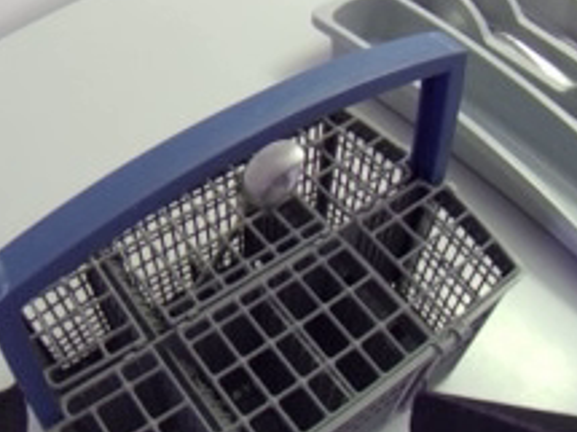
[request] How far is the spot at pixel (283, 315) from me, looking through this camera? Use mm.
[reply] ~261 mm
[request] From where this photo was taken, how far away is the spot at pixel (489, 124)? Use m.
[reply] ~0.509 m
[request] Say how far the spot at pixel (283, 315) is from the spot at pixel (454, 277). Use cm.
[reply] ~8.6 cm
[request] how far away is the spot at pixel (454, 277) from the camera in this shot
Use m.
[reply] ~0.282 m
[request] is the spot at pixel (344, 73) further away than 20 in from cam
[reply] nope
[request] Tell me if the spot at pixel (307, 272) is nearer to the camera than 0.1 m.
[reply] nope
